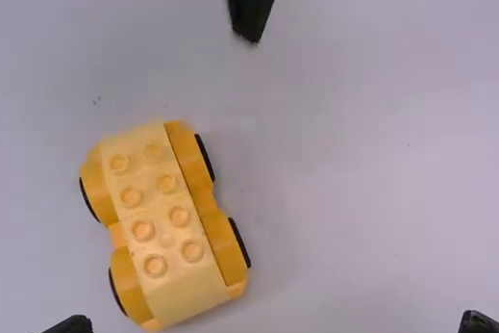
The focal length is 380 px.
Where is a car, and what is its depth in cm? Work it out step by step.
Location: (164, 223)
Opposite edges: (123, 132), (197, 315)
Apparent span = sqrt((197 - 123)^2 + (315 - 132)^2) = 197 px
Actual span ≈ 8.8 cm
Depth = focal length * actual span / apparent span = 380 * 8.8 / 197 = 17.0 cm
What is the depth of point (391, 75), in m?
0.23
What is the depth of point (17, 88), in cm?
21.5
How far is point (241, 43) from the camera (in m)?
0.23
